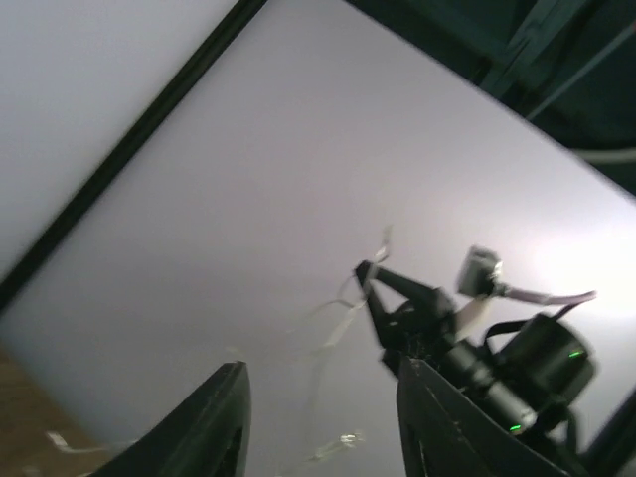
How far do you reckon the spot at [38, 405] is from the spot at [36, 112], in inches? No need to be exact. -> 19 in
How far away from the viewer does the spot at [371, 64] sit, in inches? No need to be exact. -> 30 in
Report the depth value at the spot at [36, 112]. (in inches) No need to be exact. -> 23 in
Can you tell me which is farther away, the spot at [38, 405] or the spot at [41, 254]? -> The spot at [41, 254]
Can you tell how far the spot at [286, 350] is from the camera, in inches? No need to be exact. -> 29 in
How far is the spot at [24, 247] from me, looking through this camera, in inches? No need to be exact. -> 29 in
